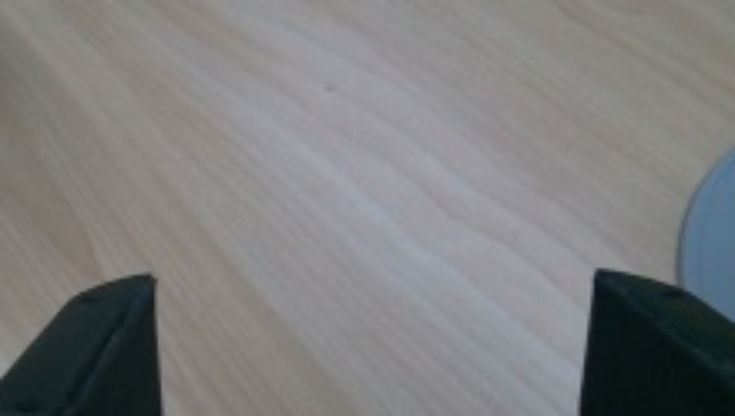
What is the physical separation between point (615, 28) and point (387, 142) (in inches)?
4.29

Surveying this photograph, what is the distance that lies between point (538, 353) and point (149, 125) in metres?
0.164

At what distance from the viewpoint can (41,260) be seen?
24.5 cm

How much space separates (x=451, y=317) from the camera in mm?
240

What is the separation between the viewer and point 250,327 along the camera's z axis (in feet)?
0.772

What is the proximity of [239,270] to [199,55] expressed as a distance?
0.099m

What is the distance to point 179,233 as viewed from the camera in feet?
0.828

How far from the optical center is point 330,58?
0.973ft

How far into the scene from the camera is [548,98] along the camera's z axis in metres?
0.289

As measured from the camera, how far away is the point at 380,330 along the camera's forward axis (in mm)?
236

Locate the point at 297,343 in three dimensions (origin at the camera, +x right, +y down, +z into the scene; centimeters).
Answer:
(-2.3, 4.4, 23.3)

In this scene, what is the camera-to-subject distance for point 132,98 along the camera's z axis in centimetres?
28.3

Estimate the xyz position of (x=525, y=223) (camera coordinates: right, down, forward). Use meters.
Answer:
(0.054, 0.006, 0.260)

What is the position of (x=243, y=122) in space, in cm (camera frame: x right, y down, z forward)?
(-4.8, -3.2, 27.9)

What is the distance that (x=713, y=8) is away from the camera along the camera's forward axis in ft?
1.035

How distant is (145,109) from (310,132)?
2.55 inches

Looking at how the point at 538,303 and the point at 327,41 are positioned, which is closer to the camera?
the point at 538,303

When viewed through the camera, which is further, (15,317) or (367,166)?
(367,166)

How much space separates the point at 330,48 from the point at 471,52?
56mm

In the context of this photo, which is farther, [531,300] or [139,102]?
[139,102]

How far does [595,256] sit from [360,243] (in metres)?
0.080
